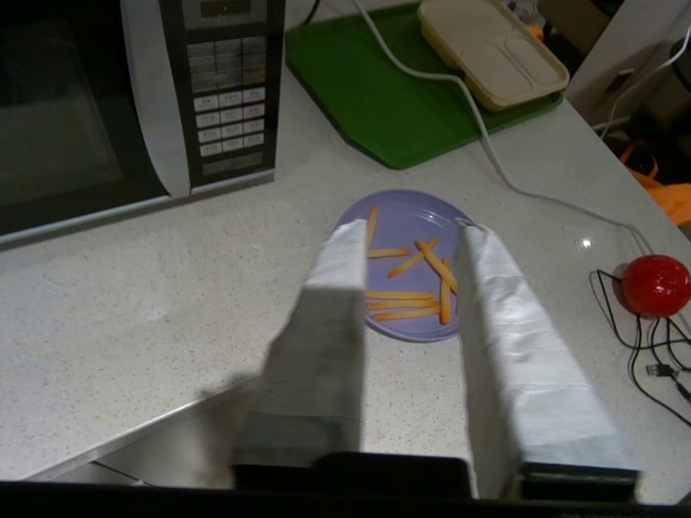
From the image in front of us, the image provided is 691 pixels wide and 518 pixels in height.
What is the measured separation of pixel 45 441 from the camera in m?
0.400

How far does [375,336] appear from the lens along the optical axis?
49.3 cm

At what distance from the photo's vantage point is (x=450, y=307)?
511 millimetres

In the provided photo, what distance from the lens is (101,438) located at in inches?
15.96

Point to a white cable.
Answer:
(485, 136)

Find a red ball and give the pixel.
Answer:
(655, 285)

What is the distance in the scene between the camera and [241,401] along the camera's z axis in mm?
435

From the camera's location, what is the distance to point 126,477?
1.300 feet

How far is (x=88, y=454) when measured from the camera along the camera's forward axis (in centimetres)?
39.9

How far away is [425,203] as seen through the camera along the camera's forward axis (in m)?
0.565
